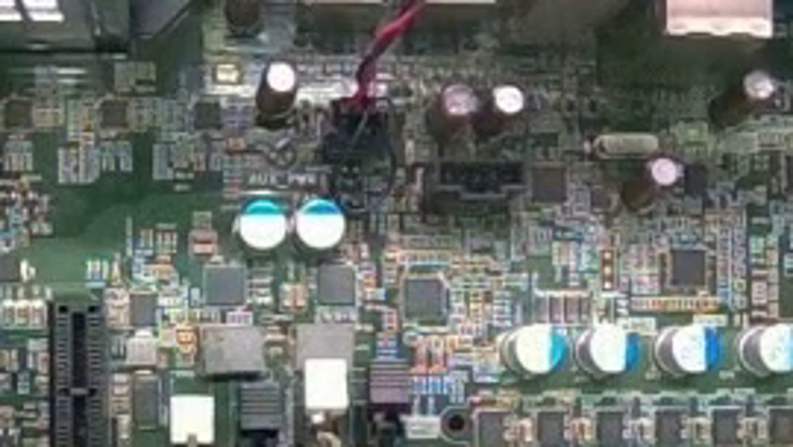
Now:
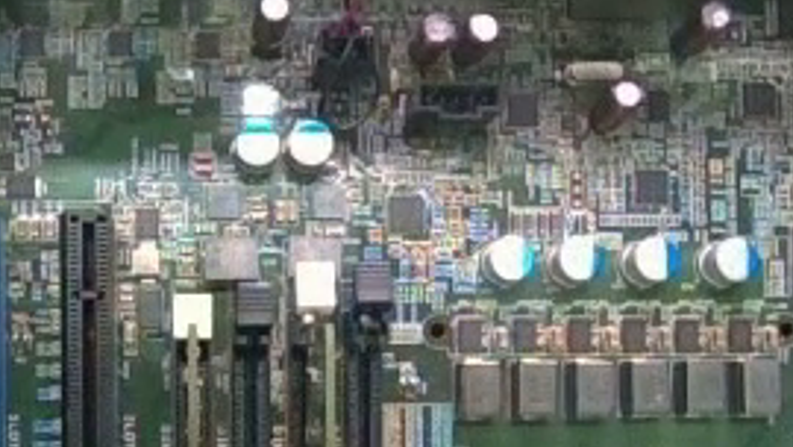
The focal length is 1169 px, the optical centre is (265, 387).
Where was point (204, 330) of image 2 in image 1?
[204, 435]
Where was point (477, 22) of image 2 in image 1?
[501, 93]
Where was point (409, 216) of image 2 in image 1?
[426, 299]
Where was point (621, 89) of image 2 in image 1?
[657, 166]
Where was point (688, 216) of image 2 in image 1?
[727, 298]
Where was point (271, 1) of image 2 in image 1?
[277, 72]
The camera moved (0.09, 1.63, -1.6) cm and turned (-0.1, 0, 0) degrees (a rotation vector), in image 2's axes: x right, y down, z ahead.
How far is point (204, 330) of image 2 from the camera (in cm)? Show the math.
Same point in image 1: (204, 435)
Lens distortion: small
Without the rotation = (204, 435) rotated by (0.1, 0, 0) degrees = (204, 433)
Shift in y = 433 − 330 = 103 px
Pixels from centre = 433 − 387 = 46 px
Depth = (focal length × move down − pixels from centre × move ahead) / shift = (1169 × 1.63 − 46 × (-1.6)) / 103 = (1905.47 − (-73.6)) / 103 = 1979.07 / 103 = 19.2 cm
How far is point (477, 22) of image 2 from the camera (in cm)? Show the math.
Same point in image 1: (501, 93)
Lens distortion: small
Without the rotation = (501, 93) rotated by (0.1, 0, 0) degrees = (501, 91)
Shift in y = 91 − 22 = 69 px
Pixels from centre = 91 − 387 = -296 px
Depth = (focal length × move down − pixels from centre × move ahead) / shift = (1169 × 1.63 − (-296) × (-1.6)) / 69 = (1905.47 − 473.6) / 69 = 1431.87 / 69 = 20.8 cm
